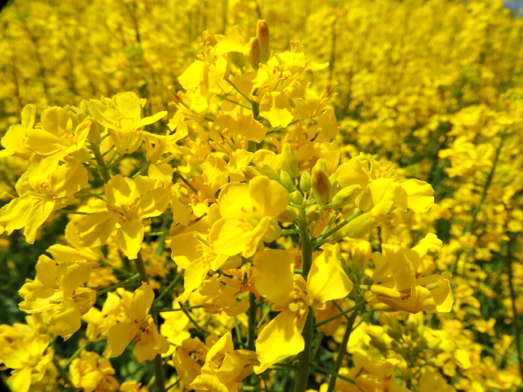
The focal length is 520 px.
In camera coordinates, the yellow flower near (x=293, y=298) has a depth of 7.7 centimetres.
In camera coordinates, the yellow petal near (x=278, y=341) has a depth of 7.6 centimetres.
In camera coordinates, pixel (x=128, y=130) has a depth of 9.4 centimetres.
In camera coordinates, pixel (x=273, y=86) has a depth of 9.6 centimetres.
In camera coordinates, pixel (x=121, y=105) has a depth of 9.7 centimetres.
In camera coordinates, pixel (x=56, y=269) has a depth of 9.6 centimetres.
